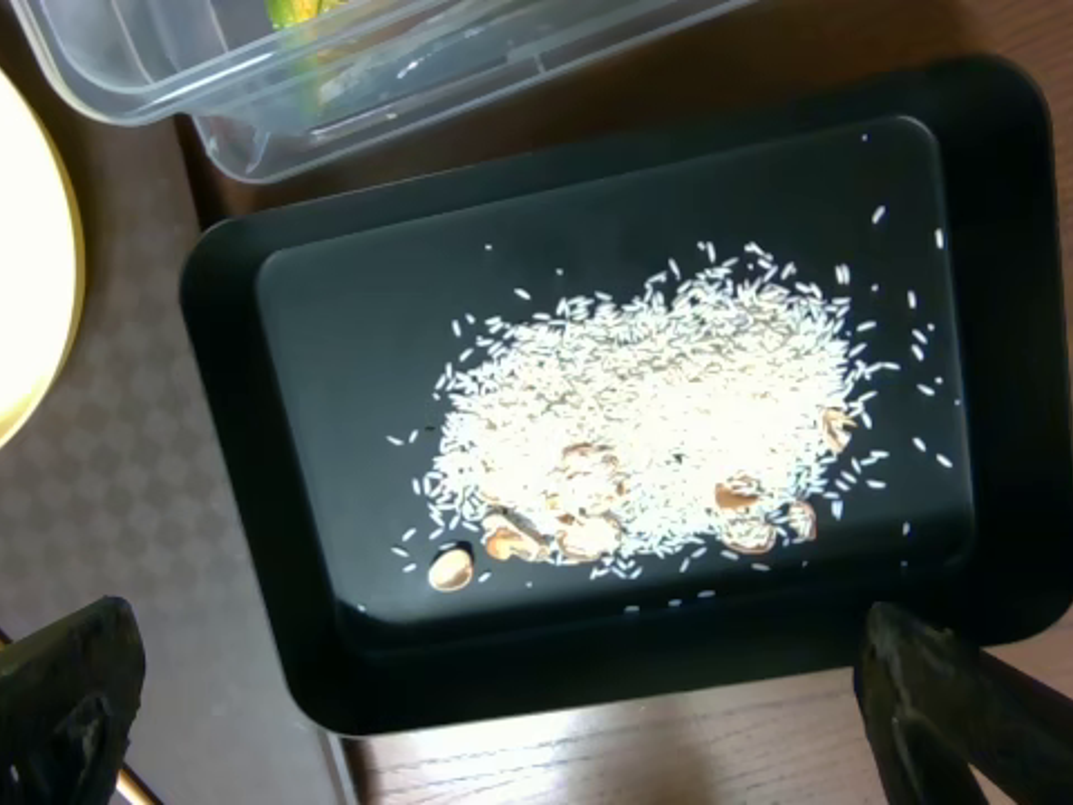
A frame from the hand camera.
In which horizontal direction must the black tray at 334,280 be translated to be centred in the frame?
right

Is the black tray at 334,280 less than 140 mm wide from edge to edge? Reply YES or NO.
NO.

